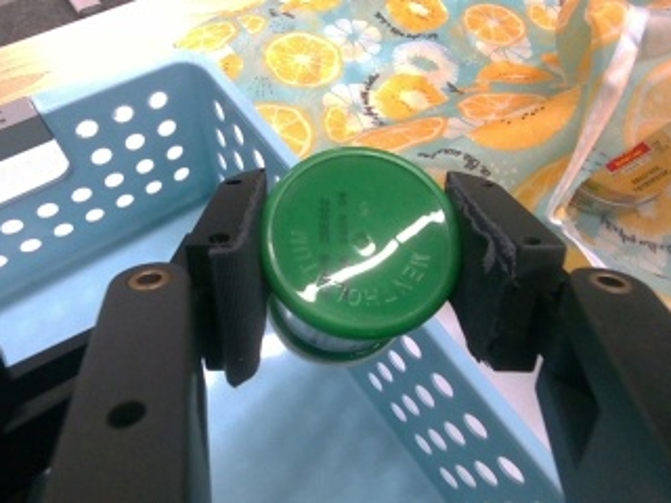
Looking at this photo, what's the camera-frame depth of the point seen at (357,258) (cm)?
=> 8.0
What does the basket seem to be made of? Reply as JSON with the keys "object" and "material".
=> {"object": "basket", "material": "plastic"}
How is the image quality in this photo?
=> Bright but slightly soft and grainy
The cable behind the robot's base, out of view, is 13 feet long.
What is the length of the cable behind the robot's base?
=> The cable is 13 feet long.
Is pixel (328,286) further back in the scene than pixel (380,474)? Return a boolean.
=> false
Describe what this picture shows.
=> A black gripper holds a small container with a round green lid above a light blue basket with holes in its sides, next to fabric printed with orange slices and flowers.
